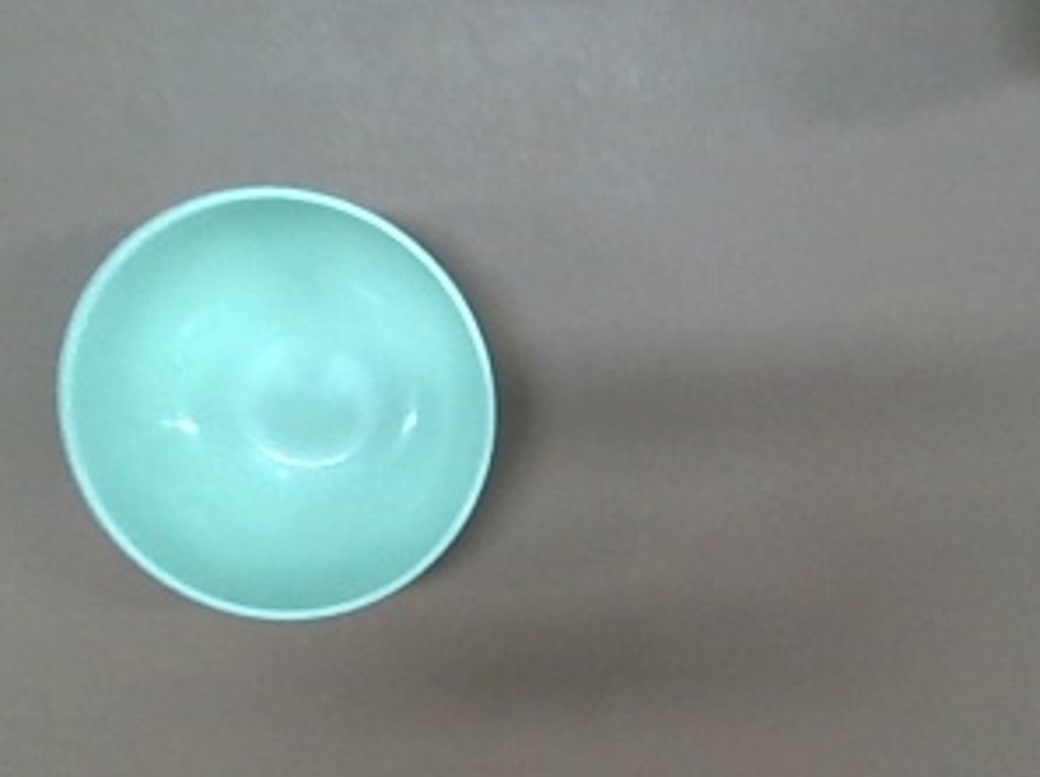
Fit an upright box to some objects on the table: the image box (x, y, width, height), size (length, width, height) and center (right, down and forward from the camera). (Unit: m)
mint green bowl: [60, 189, 437, 431]; [0.134, 0.130, 0.052]; [-0.075, 0.004, 0.450] m

